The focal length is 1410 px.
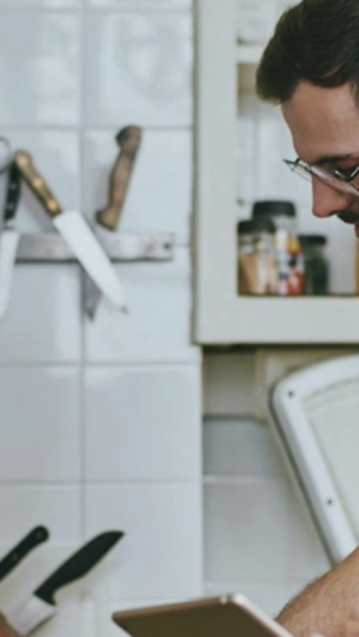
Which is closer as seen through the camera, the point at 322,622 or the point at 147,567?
the point at 322,622

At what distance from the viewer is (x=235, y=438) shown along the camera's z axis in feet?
7.22

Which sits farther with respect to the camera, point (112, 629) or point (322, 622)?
point (112, 629)

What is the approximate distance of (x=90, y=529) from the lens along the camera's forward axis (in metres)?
2.04

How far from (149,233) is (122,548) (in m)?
0.46

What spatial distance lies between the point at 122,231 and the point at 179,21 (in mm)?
319

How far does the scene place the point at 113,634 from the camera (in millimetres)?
1990

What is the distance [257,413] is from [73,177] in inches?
17.6

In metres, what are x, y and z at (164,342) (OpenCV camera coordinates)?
(-0.02, 0.04, 2.06)

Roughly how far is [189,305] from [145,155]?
0.23 m

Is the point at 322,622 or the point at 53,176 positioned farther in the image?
the point at 53,176

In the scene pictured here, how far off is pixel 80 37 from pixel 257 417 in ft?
2.03

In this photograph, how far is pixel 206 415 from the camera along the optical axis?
86.5 inches

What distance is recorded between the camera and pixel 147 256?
2058 millimetres

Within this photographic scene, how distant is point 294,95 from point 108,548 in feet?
2.44

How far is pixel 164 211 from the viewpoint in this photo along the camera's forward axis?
2082 millimetres

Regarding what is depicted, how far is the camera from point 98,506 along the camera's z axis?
2.04m

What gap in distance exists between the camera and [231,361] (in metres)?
2.19

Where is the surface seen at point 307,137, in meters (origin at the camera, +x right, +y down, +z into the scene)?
(0.13, -0.18, 1.45)

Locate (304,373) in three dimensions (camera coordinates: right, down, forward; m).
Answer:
(0.18, 0.08, 2.02)

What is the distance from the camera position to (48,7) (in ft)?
6.87
